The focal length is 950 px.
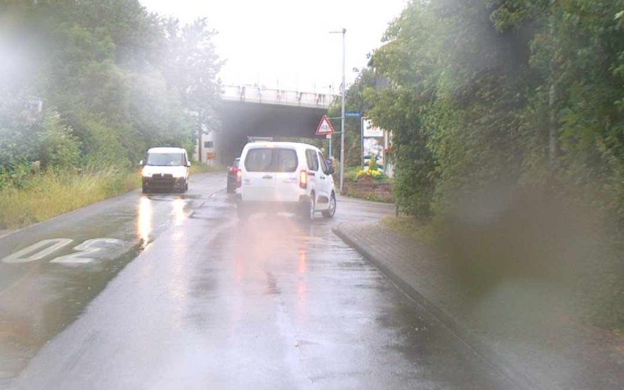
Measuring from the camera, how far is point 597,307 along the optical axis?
797 centimetres

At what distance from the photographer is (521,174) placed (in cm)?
1193

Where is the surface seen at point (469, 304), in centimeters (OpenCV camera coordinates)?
(150, 99, 923)

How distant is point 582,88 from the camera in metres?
8.95

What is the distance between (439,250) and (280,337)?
6.15 meters

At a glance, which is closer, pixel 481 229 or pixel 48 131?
pixel 481 229

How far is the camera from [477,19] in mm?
11555

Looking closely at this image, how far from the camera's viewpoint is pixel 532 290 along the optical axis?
9.85 meters

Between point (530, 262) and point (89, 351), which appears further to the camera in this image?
point (530, 262)

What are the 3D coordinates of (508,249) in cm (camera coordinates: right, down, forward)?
(226, 59, 1109)

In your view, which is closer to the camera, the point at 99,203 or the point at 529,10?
the point at 529,10

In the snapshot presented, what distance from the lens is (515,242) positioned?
11.2 meters

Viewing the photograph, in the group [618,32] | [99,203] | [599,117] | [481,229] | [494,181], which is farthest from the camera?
[99,203]

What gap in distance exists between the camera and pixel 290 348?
762cm

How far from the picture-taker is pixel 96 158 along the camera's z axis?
35071mm

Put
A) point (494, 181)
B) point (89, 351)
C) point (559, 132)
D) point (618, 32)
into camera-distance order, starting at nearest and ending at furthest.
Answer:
point (89, 351)
point (618, 32)
point (559, 132)
point (494, 181)

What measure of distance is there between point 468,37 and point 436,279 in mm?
3000

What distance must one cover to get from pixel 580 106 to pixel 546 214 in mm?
1111

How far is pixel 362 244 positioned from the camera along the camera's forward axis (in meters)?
15.9

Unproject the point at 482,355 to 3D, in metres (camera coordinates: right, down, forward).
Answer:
(1.33, 1.18, 7.54)

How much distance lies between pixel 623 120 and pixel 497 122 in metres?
4.11

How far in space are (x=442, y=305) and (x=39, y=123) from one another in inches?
790

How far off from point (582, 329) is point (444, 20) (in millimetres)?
4833
